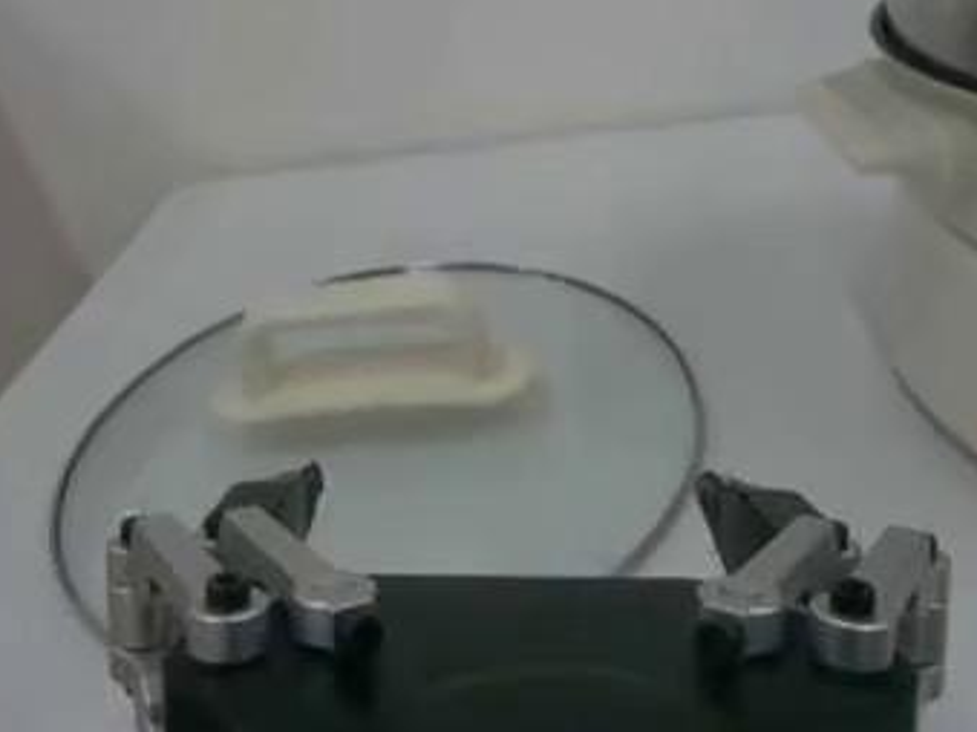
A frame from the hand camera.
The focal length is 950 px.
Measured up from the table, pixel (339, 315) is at 6 centimeters.
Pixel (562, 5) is 9 centimeters above the table.
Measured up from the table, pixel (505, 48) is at 7 centimeters.
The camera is 26 centimeters above the table.
